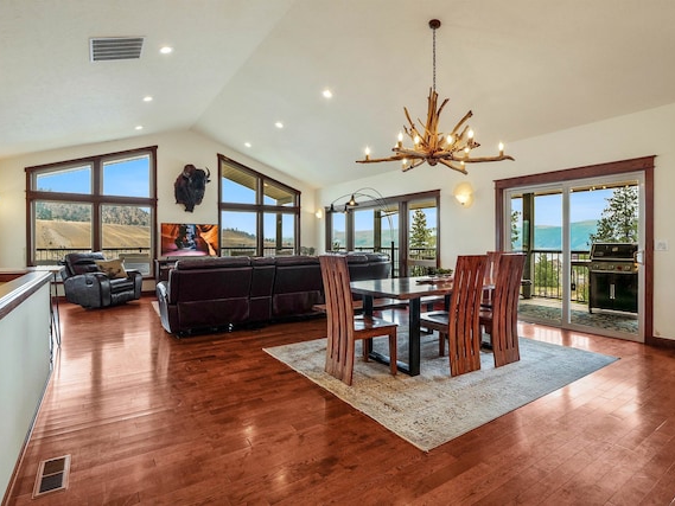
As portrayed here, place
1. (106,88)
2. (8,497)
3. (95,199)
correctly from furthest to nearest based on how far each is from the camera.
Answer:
(95,199) → (106,88) → (8,497)

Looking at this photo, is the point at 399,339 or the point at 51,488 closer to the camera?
the point at 51,488

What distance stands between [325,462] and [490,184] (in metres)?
5.21

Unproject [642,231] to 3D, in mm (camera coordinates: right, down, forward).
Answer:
(3506, -246, 4623)

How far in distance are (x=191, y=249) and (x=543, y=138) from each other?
24.2ft

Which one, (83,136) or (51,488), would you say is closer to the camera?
(51,488)

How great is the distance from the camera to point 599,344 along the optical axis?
453 cm

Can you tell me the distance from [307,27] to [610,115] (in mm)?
3739

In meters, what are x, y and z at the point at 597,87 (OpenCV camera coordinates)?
(2.82, -1.81, 4.36)

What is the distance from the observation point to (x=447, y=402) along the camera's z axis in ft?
9.22

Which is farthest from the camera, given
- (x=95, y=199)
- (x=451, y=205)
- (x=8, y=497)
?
(x=95, y=199)

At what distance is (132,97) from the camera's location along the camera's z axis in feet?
19.6

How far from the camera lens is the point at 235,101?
23.5 ft

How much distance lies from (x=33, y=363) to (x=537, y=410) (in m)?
3.35

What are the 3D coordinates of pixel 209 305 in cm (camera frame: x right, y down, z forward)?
(-155, 63, 470)

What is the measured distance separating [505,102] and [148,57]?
4473 mm

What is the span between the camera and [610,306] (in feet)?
16.7

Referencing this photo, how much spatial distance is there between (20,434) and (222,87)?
6.05m

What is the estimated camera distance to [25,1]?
302 centimetres

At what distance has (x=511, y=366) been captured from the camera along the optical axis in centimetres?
362

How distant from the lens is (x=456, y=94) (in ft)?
16.9

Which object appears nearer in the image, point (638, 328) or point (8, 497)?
point (8, 497)

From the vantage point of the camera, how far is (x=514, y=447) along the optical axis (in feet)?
7.28
